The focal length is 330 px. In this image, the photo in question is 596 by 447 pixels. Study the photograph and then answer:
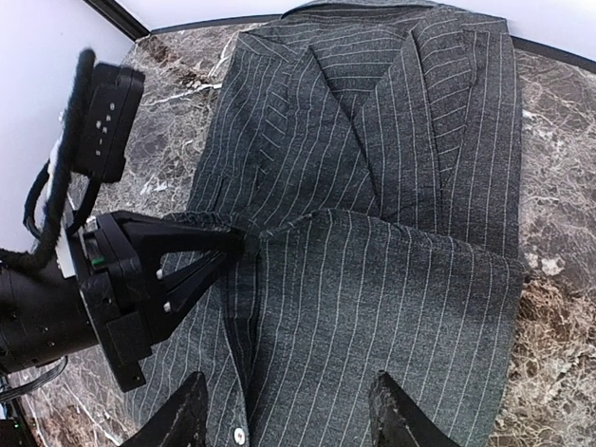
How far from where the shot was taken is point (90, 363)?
0.30 m

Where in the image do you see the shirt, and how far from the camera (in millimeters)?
(289,402), 179 millimeters

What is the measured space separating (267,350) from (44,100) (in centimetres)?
57.7

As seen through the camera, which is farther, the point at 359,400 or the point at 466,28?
the point at 466,28

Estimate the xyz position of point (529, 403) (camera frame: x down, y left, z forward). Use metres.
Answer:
(0.109, -0.141, 0.142)

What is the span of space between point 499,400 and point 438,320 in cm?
5.9

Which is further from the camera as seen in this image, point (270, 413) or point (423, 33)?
point (423, 33)

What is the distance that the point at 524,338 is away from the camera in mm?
156

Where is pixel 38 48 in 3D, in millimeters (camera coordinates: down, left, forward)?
(-306, 450, 382)

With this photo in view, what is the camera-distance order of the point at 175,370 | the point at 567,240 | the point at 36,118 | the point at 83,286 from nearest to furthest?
1. the point at 83,286
2. the point at 567,240
3. the point at 175,370
4. the point at 36,118

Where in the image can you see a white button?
(239, 437)

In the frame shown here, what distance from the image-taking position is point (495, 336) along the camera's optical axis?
0.474ft

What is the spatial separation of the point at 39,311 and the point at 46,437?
434mm

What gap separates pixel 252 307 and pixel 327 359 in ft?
0.20

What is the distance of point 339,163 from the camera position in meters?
0.22

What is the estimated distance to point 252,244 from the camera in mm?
216

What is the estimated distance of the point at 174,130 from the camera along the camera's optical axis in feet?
1.11

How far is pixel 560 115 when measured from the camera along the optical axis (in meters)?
0.18

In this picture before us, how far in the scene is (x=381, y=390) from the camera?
0.267ft
